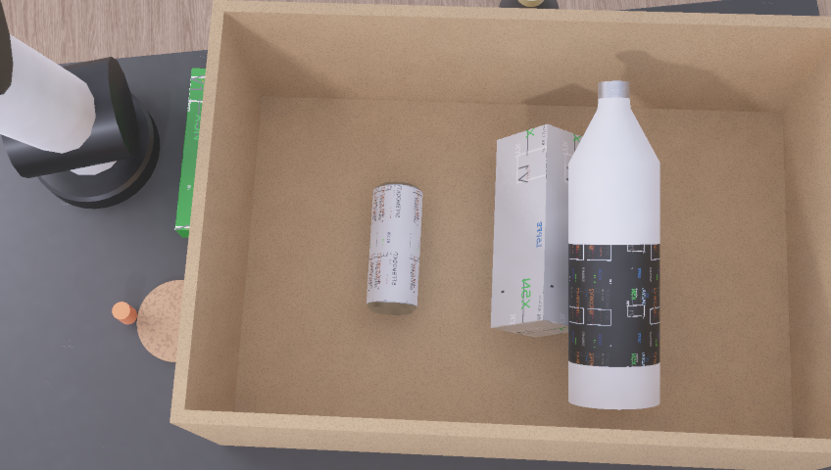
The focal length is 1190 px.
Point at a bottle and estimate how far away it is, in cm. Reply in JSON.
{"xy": [613, 260], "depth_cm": 111.2}
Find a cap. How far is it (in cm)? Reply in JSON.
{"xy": [124, 312], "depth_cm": 125.0}
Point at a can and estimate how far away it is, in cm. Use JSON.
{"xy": [394, 249], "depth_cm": 122.7}
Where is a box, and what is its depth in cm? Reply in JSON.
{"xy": [532, 232], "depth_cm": 119.2}
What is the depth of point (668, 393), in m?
1.230
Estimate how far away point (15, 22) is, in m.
2.193
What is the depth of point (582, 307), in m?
1.129
